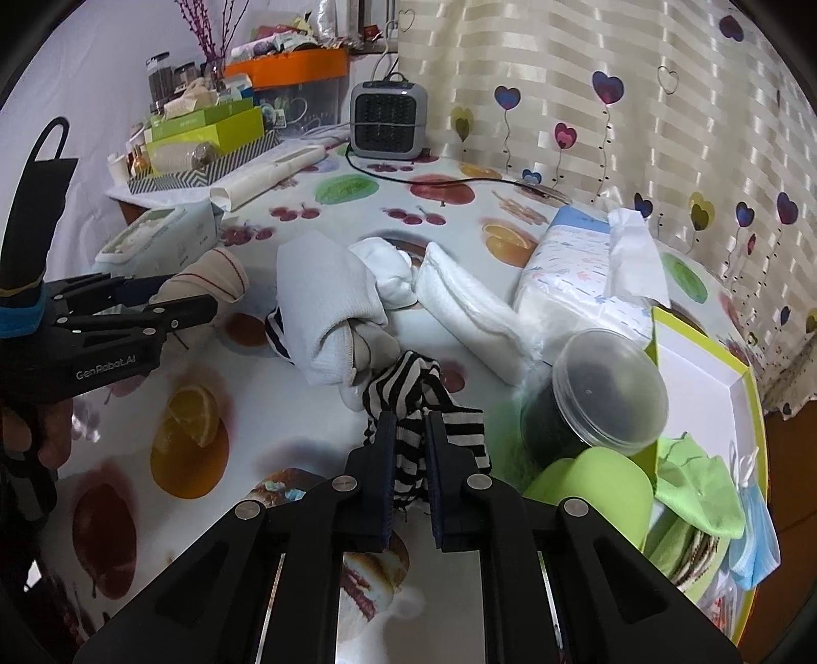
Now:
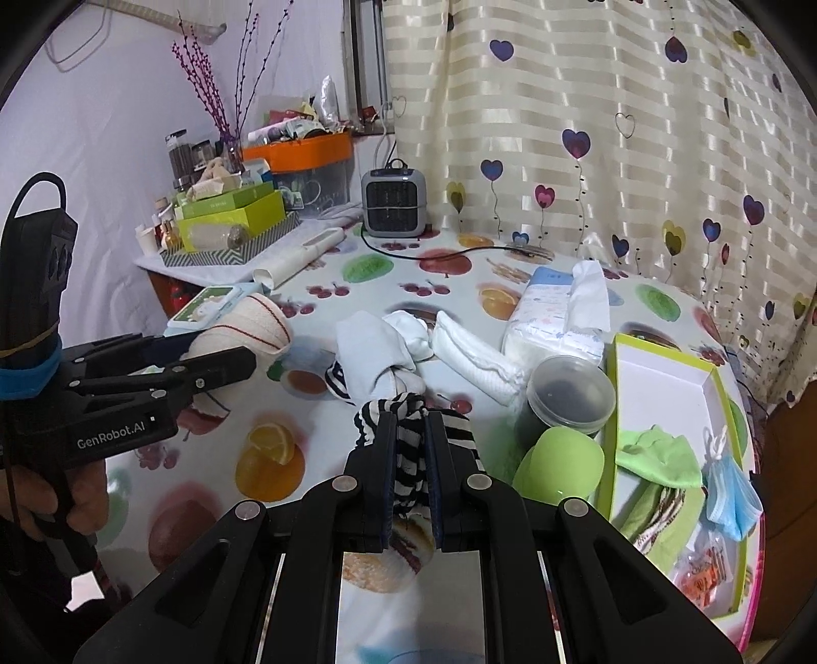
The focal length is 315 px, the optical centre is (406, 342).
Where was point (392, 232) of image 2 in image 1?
[382, 152]
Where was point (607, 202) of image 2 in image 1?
[635, 156]
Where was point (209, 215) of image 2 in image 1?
[178, 134]
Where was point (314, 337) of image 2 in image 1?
[264, 268]
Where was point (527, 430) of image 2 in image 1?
[540, 428]
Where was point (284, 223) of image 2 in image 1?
[261, 142]
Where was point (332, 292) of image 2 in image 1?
[298, 215]
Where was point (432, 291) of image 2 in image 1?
[423, 220]
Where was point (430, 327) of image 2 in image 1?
[416, 264]
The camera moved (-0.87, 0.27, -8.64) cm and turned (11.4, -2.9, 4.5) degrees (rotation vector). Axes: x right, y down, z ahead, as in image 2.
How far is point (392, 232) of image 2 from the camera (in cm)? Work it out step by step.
Same point in image 1: (382, 152)
Lens distortion: too large to triangulate
Estimated depth ≈ 56.8 cm
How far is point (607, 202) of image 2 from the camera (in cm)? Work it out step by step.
Same point in image 1: (635, 156)
Lens distortion: too large to triangulate
Estimated depth ≈ 50.6 cm
